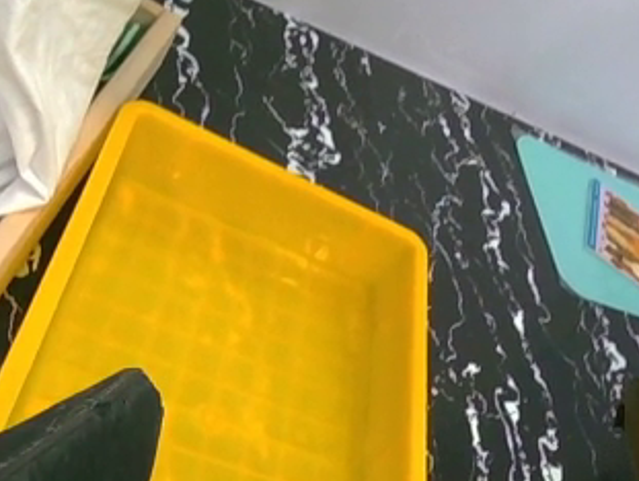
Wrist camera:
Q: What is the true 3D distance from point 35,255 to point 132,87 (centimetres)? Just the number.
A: 14
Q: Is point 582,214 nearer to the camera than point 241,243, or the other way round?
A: point 241,243
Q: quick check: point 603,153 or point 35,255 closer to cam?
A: point 35,255
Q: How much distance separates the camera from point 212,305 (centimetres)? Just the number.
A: 57
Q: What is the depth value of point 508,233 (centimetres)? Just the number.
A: 83
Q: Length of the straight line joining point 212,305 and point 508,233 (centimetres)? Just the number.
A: 38
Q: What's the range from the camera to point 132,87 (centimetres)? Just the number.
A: 59
